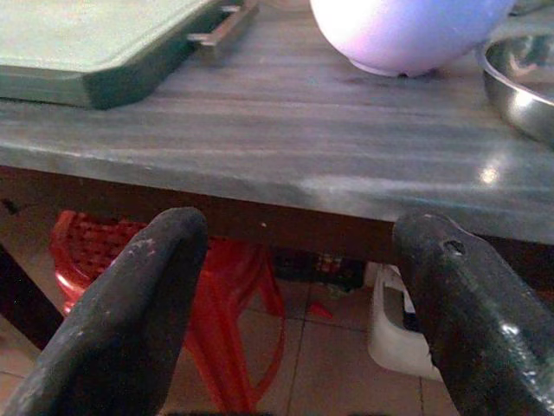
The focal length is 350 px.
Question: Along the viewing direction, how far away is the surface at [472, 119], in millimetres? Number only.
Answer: 213

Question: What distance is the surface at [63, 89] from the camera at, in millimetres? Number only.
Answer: 219

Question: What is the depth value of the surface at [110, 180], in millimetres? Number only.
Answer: 203

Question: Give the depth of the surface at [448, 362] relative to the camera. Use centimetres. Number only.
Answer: 7.3

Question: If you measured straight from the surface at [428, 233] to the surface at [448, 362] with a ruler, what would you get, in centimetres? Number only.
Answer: 2.8

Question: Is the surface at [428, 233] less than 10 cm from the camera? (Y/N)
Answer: Y

